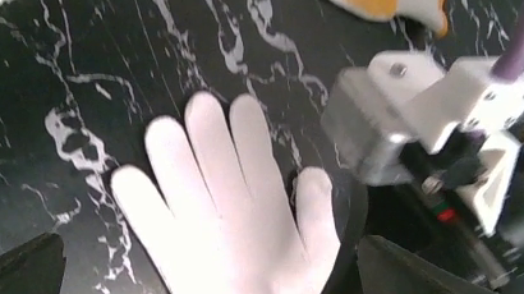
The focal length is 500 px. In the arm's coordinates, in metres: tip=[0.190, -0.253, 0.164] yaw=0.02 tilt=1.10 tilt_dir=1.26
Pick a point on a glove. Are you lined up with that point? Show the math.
Glove: pixel (243, 267)
Spot straight below the gripper: (63, 246)
Offset right in the picture ≈ 0.114 m
Offset up in the picture ≈ -0.013 m
Picture right, in the arm's axes = (cos(yaw), sin(yaw)) = (cos(0.02), sin(0.02)) = (1.000, 0.020)
Picture up, in the arm's axes = (-sin(yaw), cos(yaw)) = (-0.020, 1.000)
Move = offset right × picture right + offset up × picture up = 0.114 × (1.000, 0.020) + (-0.013) × (-0.020, 1.000) = (0.114, -0.011) m
New position = tip + move = (0.190, -0.253) + (0.114, -0.011) = (0.304, -0.264) m
Length of the move = √(0.114² + (-0.011)²) = 0.115 m
Lined up (within 0.02 m)? 0.115 ≥ 0.02, so no
